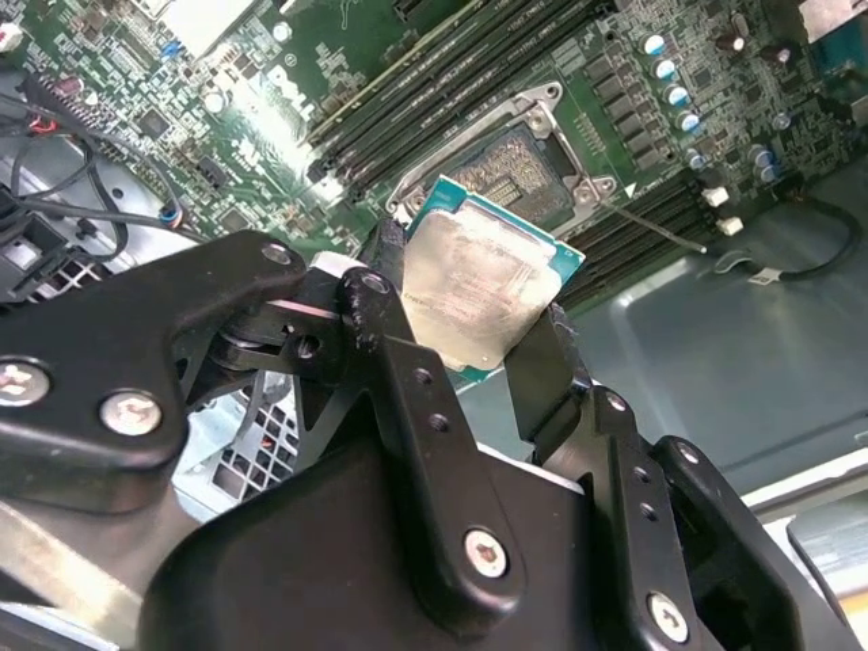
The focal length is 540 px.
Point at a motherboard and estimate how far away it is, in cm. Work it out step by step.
Position in the image: (303, 121)
Endpoints: (147, 152), (859, 152)
Size in pixels = 859 − 147 = 712 px
Actual size ≈ 35.3 cm
Distance from the camera = focal length × actual size ÷ size in pixels = 540 × 35.3 ÷ 712 = 26.8 cm
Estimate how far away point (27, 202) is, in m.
0.254
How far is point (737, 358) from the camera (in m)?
0.238
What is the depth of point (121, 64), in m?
0.242
